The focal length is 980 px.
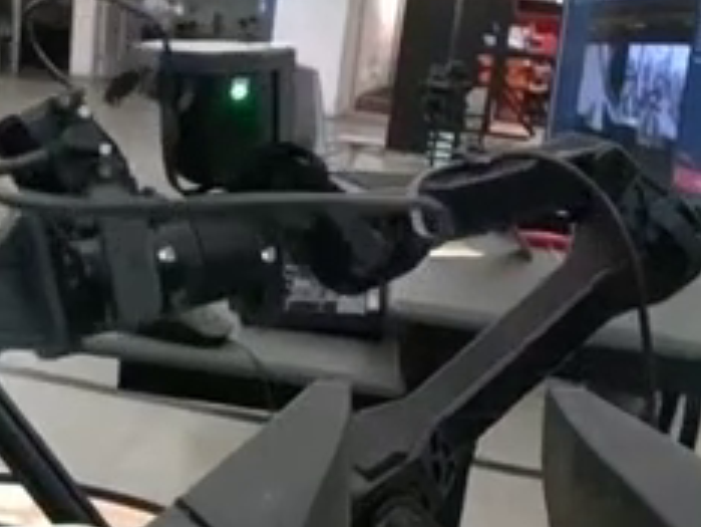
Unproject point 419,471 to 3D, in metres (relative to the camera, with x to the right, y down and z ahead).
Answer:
(0.041, 0.123, 0.582)

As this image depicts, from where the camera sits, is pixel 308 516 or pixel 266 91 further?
pixel 266 91

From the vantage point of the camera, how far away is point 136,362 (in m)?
1.00

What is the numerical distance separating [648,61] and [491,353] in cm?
52.2

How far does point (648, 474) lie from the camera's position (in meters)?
0.08

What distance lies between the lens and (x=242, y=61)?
470 mm

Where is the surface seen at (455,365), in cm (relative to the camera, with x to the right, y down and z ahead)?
(6.8, 6.6, 63.0)

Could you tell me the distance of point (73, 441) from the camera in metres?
2.63

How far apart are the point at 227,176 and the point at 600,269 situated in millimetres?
275

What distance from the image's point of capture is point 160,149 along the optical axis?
1.555 feet

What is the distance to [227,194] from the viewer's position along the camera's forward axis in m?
0.47

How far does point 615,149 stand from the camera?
606 millimetres

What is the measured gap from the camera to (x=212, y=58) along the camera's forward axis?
462mm

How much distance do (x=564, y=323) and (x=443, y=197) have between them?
13.2cm

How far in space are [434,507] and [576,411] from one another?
1.694ft

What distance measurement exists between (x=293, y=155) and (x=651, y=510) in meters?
0.43

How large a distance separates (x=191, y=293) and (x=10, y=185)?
9.6cm

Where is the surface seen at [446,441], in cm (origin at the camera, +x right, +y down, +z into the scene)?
(5.9, 10.8, 59.8)

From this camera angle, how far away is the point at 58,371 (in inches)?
121.95
